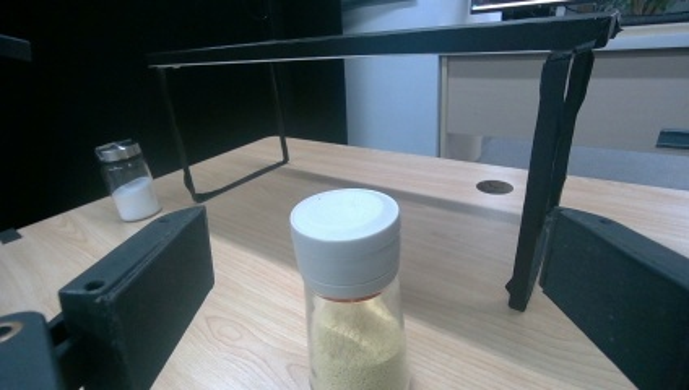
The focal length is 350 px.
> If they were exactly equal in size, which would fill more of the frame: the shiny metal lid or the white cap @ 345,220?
The white cap
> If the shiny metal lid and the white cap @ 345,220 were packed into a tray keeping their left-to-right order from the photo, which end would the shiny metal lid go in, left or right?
Left
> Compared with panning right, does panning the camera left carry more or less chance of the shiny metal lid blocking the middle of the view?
More
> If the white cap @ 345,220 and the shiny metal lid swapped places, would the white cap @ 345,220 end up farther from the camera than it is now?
Yes
